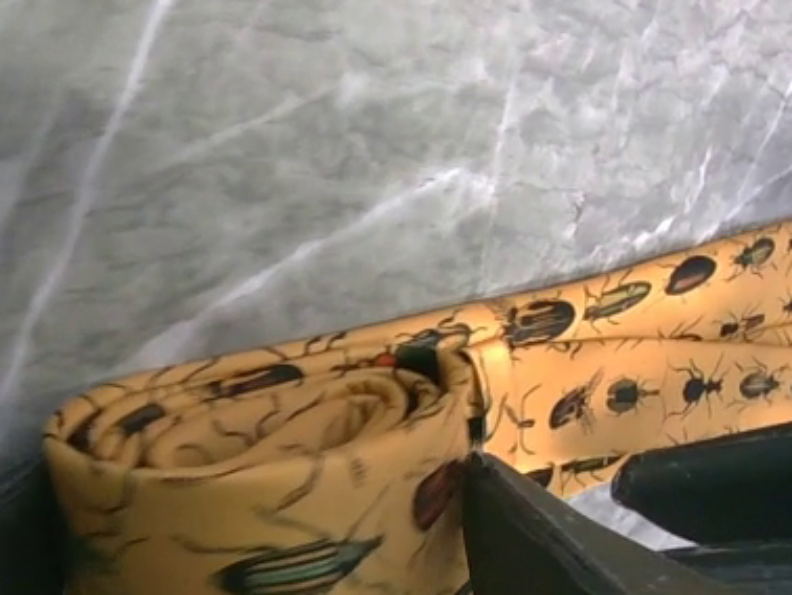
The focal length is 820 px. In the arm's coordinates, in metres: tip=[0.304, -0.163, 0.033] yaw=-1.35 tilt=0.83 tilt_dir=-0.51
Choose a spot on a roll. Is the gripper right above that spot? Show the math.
Roll: pixel (260, 585)
Spot straight below the gripper: (266, 467)
Offset right in the image ~ -0.018 m
Offset up in the image ~ -0.005 m
Image right, in the arm's axes = (cos(yaw), sin(yaw)) = (cos(-1.35), sin(-1.35)) = (0.219, -0.976)
Image up, in the arm's axes = (-sin(yaw), cos(yaw)) = (0.976, 0.219)
Move = offset right * image right + offset up * image up = -0.018 * (0.219, -0.976) + (-0.005) * (0.976, 0.219) = (-0.009, 0.016) m
New position = tip + move = (0.304, -0.163) + (-0.009, 0.016) = (0.295, -0.147) m
Distance to move = sqrt((-0.009)**2 + 0.016**2) = 0.018 m
Lined up (within 0.02 m)? 0.018 < 0.02, so yes
